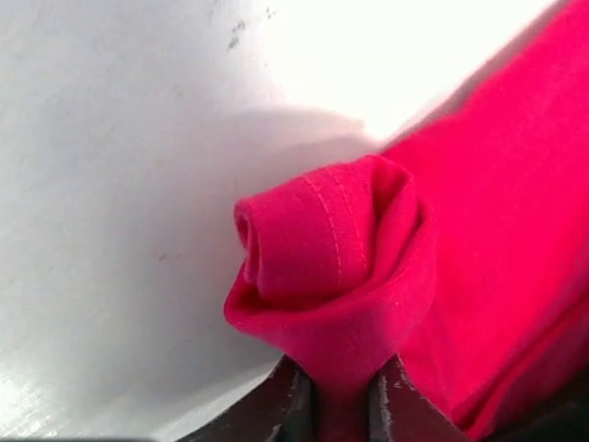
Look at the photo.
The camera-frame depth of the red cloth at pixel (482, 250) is 0.171 m.
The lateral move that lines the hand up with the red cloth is 0.040 m right.
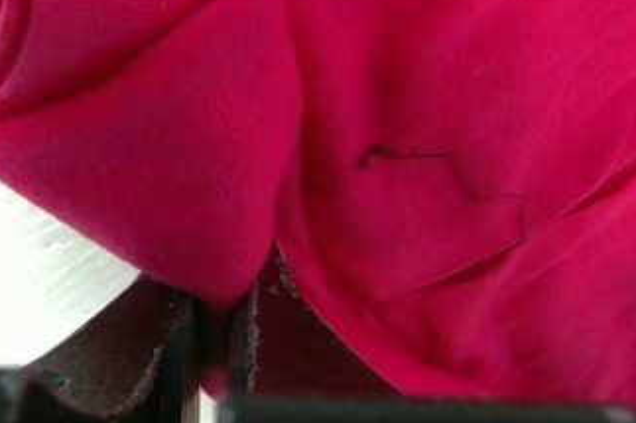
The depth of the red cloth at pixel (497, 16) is 0.134 m.
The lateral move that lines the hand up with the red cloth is 0.047 m right.
